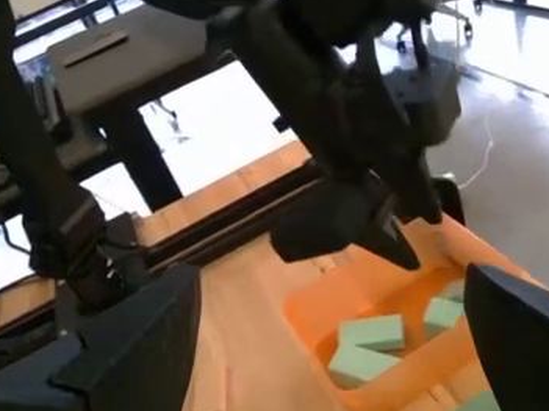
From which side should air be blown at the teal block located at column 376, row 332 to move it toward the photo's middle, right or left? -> right
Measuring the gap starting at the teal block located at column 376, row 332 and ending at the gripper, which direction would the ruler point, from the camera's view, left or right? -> left
